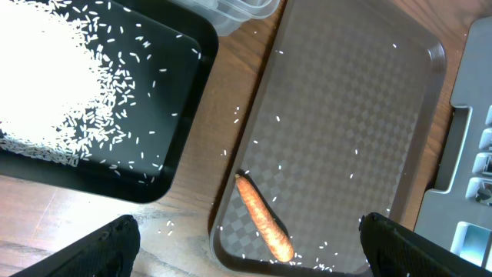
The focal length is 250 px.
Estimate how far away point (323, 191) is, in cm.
34.9
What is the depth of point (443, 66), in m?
0.404
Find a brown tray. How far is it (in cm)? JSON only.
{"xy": [350, 85], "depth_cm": 35.2}
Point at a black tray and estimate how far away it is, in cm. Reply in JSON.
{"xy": [167, 20], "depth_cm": 25.4}
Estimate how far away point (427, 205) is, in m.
0.420
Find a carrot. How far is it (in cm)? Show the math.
Location: (274, 235)
Edge pixels: (238, 175), (288, 260)
Span in the image = sqrt((288 - 238)**2 + (260 - 175)**2) = 99 px
True span ~ 12.6 cm
Depth = focal length * true span / span in the image = 250 * 12.6 / 99 = 31.8 cm
